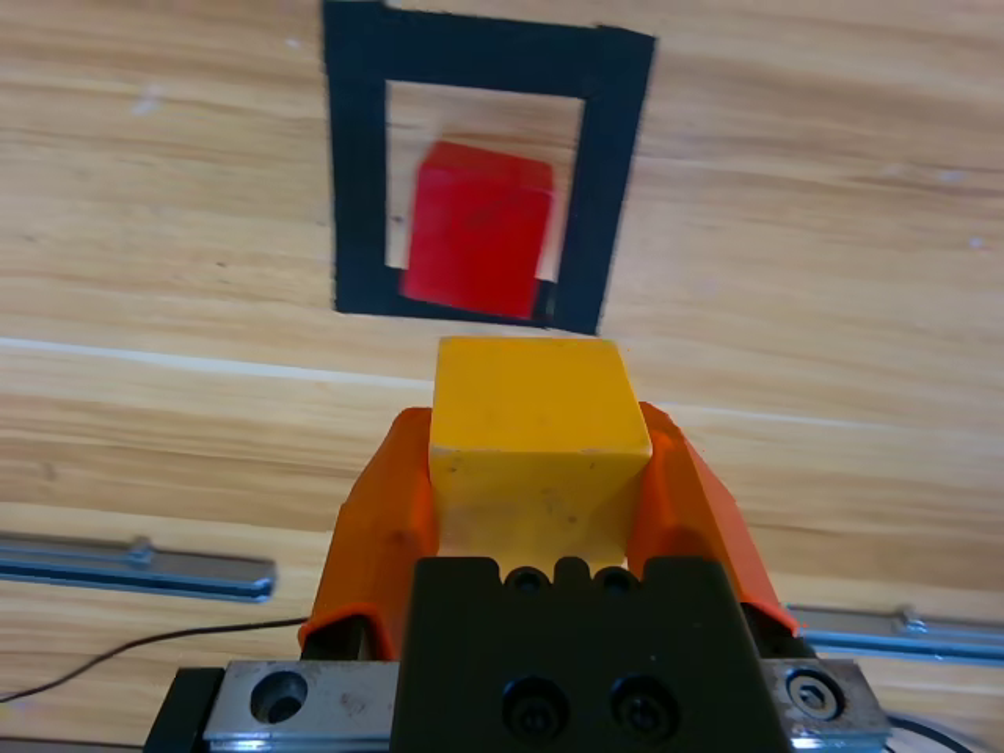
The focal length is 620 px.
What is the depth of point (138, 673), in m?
0.364
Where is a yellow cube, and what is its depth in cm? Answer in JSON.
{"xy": [537, 432], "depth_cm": 11.5}
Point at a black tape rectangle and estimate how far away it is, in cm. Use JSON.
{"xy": [360, 171], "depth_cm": 21.0}
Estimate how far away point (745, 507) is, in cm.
28.3
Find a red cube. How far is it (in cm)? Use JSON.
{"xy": [476, 229], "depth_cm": 17.7}
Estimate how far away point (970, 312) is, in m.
0.230
